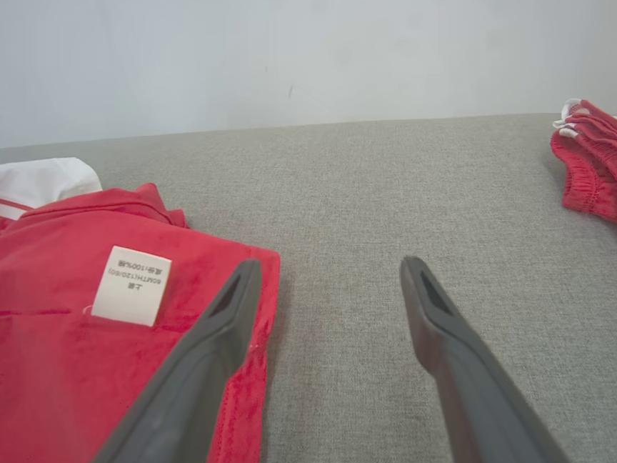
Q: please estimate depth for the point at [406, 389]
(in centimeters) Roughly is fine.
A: About 16 centimeters from the camera.
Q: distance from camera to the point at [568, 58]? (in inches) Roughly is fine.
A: 20 inches.
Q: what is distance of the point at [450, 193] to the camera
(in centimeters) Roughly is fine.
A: About 27 centimeters from the camera.
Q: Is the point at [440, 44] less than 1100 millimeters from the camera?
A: Yep.
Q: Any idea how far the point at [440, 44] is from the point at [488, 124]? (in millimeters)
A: They're about 203 millimeters apart.
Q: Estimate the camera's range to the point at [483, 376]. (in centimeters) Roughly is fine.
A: I'd say 6 centimeters.
